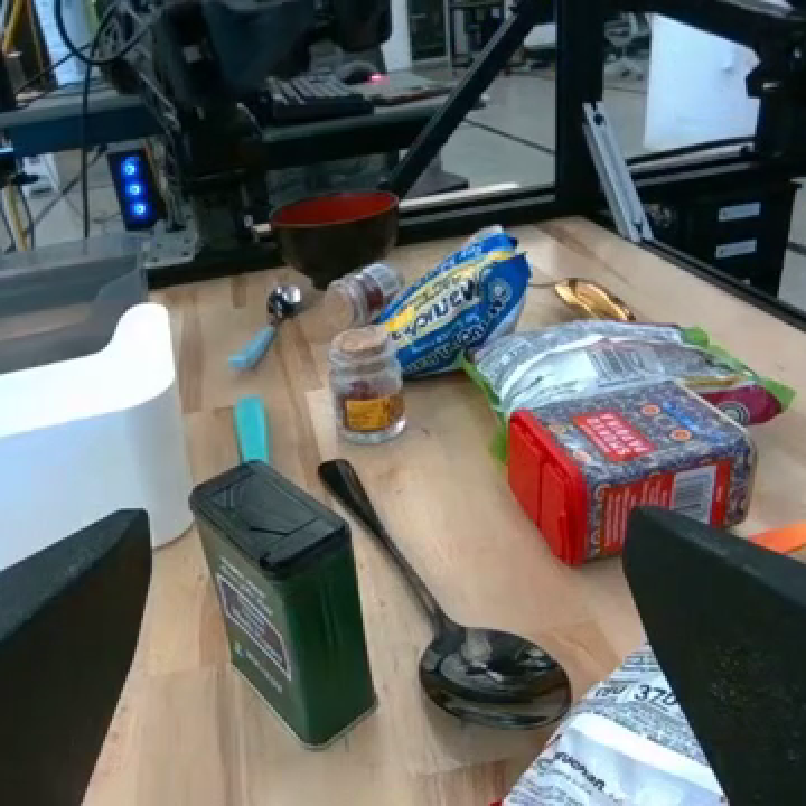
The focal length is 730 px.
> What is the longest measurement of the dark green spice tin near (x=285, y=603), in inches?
About 4 in.
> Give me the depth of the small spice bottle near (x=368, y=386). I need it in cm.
About 40 cm.
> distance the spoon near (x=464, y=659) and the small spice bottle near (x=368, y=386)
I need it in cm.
About 18 cm.
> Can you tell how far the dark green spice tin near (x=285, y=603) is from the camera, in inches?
About 9 in.
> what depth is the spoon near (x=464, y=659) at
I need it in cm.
About 26 cm.
